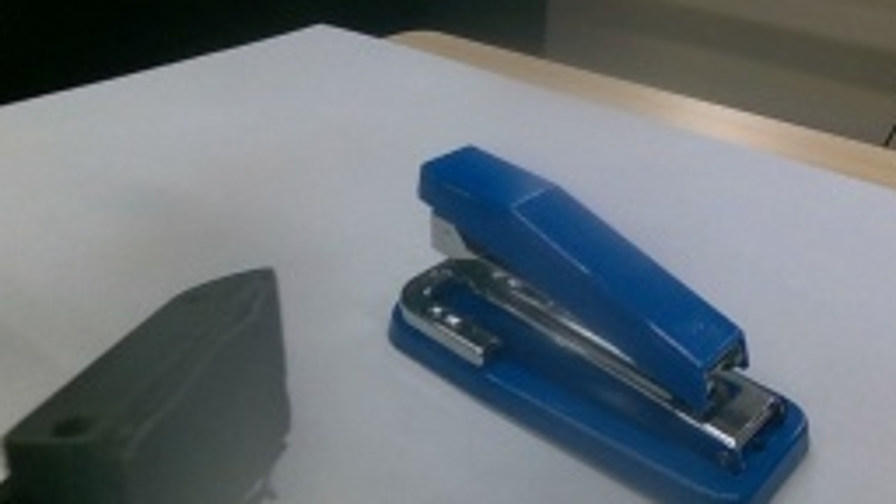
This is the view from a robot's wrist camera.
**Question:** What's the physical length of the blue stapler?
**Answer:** I make the blue stapler about 0.129 meters.

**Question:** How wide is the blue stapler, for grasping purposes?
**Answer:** Something like 0.059 meters.

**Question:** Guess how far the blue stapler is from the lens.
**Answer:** The depth is 0.225 meters.

